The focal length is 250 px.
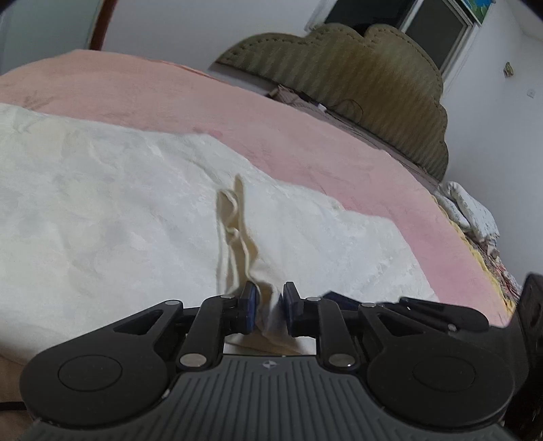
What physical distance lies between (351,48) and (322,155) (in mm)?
1315

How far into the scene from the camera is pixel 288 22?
116.1 cm

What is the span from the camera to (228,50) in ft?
3.989

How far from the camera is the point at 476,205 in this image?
3.146 ft

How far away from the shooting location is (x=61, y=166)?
0.145 meters

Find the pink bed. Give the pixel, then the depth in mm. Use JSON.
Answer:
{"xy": [305, 136], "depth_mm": 544}

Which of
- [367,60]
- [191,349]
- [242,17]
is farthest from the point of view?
[367,60]

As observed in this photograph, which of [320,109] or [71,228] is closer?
[71,228]

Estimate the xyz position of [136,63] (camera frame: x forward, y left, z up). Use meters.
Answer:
(0.450, 0.313, 0.394)

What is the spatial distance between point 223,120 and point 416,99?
181.3 centimetres

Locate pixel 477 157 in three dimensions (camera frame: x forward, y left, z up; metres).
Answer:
(1.786, -2.005, 0.706)

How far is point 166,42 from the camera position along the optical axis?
3.672 feet

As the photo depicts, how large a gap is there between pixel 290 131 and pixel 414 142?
1770mm

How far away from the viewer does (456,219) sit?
3.037ft

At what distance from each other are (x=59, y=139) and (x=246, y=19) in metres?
1.501

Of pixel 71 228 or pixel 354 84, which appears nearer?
pixel 71 228

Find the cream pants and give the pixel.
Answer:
[237,237]

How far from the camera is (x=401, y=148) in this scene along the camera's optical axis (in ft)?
5.892

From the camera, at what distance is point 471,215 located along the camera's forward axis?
90.8cm
